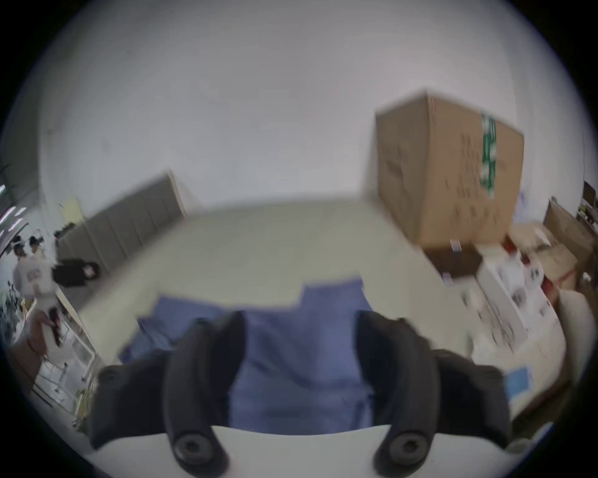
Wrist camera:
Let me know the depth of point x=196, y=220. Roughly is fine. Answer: 1043 millimetres.
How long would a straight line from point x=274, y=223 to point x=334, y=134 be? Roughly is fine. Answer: 642 millimetres.
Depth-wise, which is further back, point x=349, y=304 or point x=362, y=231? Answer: Point x=362, y=231.
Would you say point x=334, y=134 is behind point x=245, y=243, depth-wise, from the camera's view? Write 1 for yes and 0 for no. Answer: 1
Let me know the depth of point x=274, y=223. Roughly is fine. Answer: 815 millimetres.
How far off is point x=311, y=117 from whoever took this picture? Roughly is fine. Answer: 875 millimetres.
